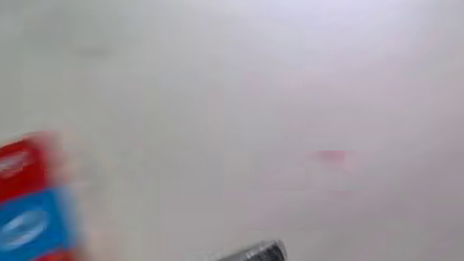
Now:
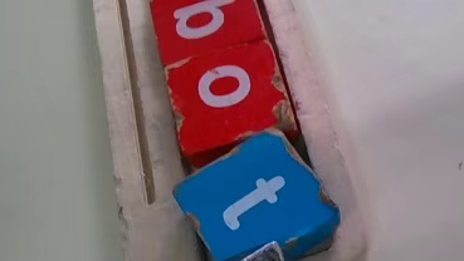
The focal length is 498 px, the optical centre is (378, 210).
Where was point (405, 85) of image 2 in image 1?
out of view
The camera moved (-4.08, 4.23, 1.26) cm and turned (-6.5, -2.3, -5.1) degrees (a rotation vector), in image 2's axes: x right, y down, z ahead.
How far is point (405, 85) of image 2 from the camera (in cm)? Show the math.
Match in image 1: out of view, so can't triangulate
Depth: about 15.6 cm
